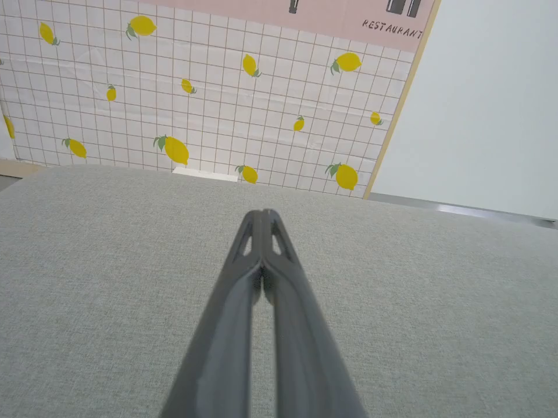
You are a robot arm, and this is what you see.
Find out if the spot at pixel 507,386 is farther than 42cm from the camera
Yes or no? No
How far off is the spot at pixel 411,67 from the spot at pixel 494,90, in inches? They're about 17.6in apart.
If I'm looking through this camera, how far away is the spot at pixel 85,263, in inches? Somewhere near 10.2in.
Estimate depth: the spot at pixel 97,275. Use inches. That's 9.8in.
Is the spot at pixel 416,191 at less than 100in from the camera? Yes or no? Yes
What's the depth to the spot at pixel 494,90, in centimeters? About 107.5cm.
